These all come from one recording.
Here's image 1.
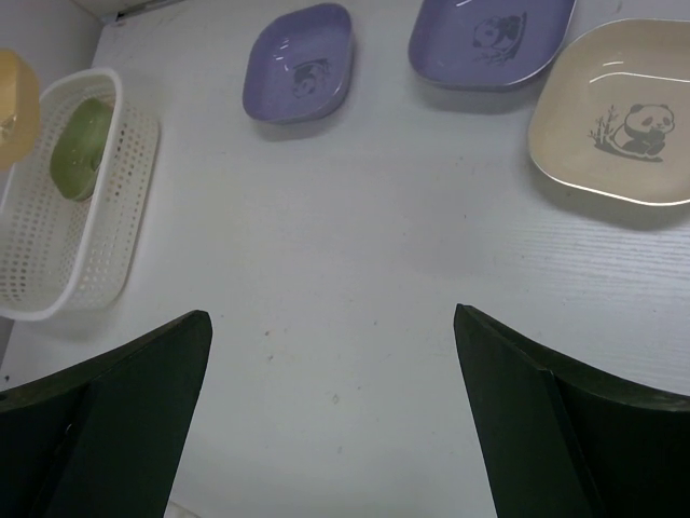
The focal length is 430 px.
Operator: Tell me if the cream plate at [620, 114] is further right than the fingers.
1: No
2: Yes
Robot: 2
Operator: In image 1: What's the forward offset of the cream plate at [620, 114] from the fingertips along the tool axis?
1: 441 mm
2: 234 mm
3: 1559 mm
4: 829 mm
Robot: 2
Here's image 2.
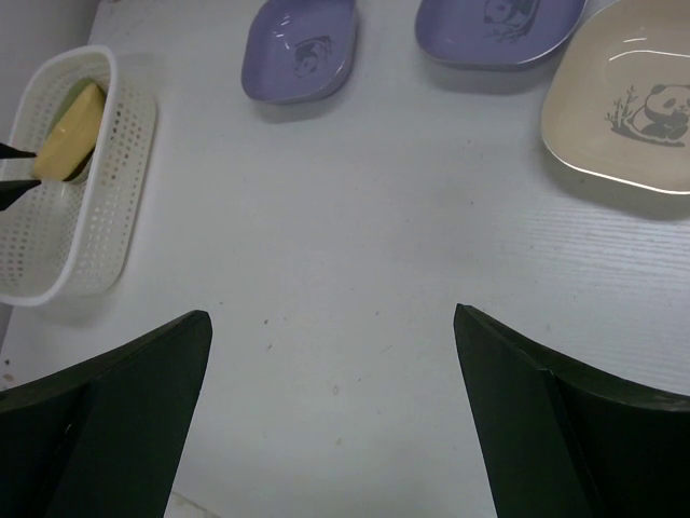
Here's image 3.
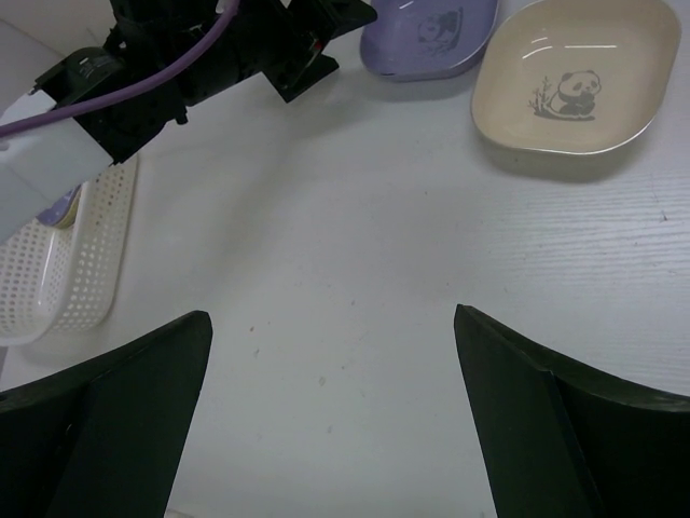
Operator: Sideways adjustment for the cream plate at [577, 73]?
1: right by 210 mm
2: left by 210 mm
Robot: 1
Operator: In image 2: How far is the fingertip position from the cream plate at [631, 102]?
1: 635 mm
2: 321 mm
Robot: 2
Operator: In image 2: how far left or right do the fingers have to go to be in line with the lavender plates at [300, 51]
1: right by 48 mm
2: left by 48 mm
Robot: 2
